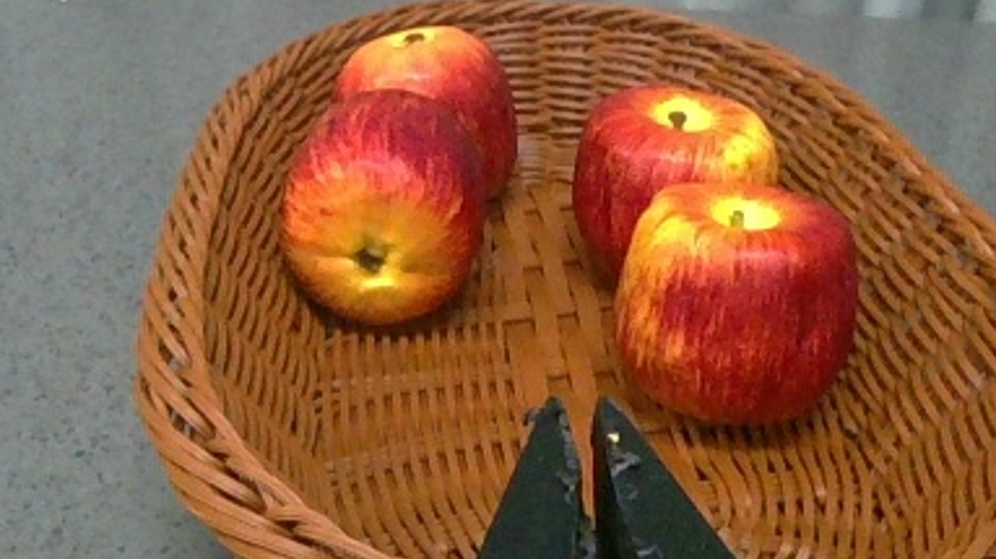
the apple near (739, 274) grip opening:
6.4cm
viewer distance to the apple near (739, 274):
27.1cm
